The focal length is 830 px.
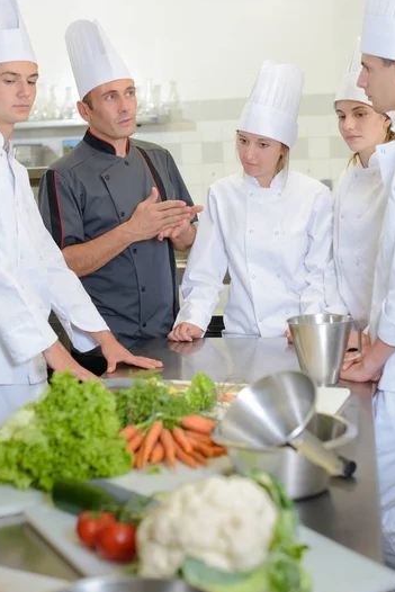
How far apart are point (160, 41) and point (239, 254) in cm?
275

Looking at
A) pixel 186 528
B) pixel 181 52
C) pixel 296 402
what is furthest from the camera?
pixel 181 52

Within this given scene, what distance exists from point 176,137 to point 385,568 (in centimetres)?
442

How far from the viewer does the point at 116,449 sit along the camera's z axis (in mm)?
1450

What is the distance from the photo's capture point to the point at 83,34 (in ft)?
10.4

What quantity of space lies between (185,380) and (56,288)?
0.60 m

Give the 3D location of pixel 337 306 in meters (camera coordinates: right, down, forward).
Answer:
(0.45, 0.03, 2.69)

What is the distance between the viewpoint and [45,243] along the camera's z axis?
2599 mm

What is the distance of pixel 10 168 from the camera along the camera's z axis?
95.4 inches

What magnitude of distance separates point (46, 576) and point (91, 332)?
1466 millimetres

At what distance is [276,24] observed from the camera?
5062 mm

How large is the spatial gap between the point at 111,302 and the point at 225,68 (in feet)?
8.49

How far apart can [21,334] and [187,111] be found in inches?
130

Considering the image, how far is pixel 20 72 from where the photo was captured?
240cm

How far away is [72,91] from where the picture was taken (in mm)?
5346

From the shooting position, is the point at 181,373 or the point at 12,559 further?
the point at 181,373

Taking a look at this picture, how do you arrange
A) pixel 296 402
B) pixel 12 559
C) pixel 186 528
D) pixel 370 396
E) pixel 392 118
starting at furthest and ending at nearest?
pixel 392 118
pixel 370 396
pixel 296 402
pixel 12 559
pixel 186 528

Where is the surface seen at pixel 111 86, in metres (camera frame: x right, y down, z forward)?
(-0.31, -0.76, 3.02)

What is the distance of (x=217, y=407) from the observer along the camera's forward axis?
6.17ft

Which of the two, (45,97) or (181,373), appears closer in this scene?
(181,373)

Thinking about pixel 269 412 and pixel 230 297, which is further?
pixel 230 297

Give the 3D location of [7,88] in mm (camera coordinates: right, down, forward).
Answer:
(-543, -593, 2374)

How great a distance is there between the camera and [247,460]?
1.33 m
